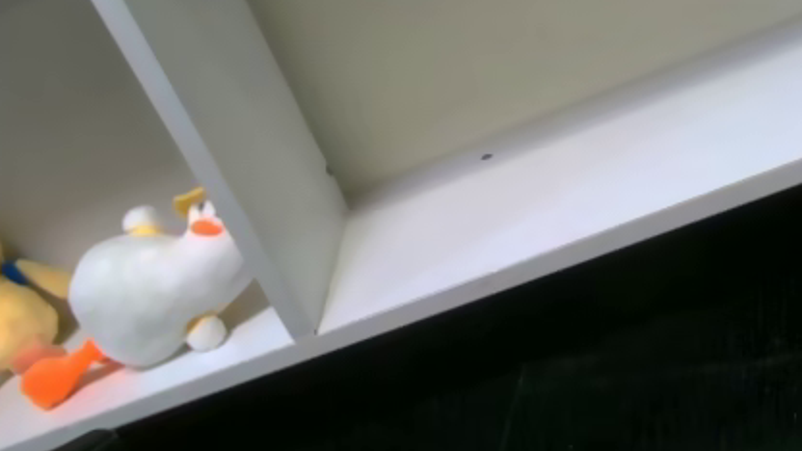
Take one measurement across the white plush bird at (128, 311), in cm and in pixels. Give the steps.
Real size: about 7.5 cm
Edges: (102, 241), (148, 365)
Apparent size = sqrt((148 - 102)^2 + (365 - 241)^2) = 132 px
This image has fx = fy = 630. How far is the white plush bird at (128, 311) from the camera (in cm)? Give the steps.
Depth = focal length * real size / apparent size = 630 * 7.5 / 132 = 35.8 cm
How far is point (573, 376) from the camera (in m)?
0.355
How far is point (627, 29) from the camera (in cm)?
46.3
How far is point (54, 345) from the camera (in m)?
0.441
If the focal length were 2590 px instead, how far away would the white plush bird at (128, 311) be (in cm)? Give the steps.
Depth = focal length * real size / apparent size = 2590 * 7.5 / 132 = 147.2 cm
